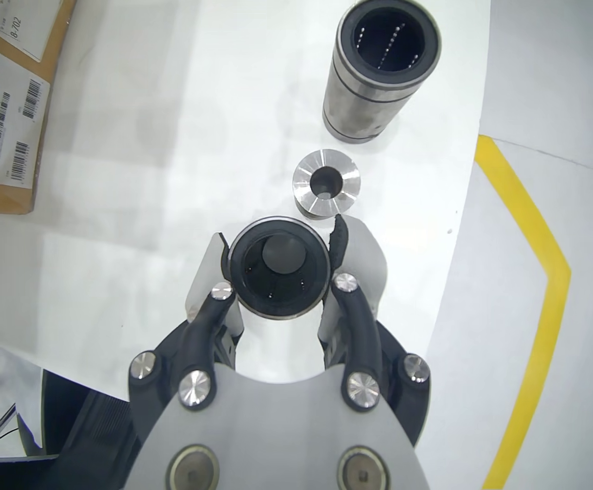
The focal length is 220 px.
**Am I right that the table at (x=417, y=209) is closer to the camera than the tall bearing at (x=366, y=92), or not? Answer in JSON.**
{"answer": false}

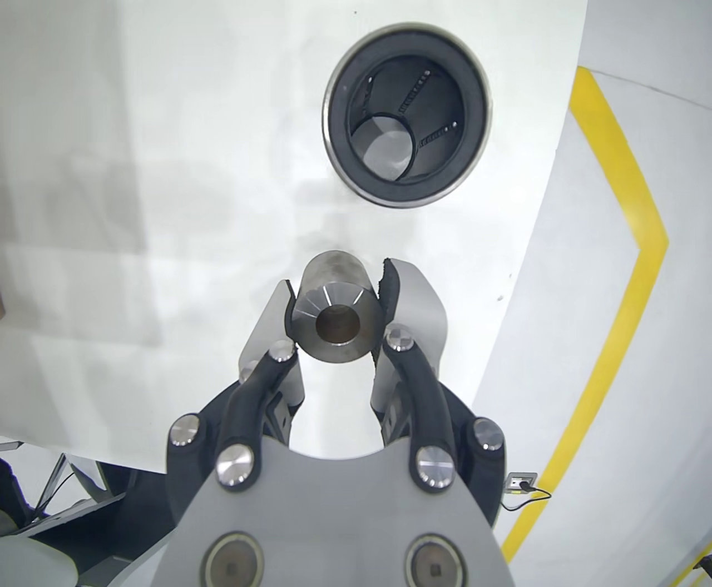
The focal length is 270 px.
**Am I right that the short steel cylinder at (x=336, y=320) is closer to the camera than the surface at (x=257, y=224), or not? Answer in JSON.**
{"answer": true}

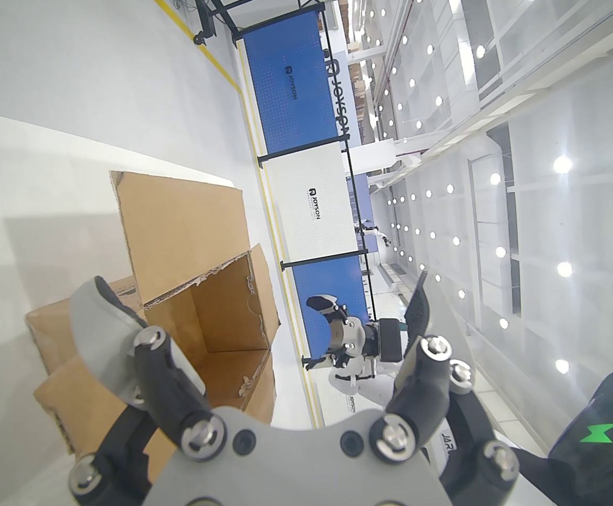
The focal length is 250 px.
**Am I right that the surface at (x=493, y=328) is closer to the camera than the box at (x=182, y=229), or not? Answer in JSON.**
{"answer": false}

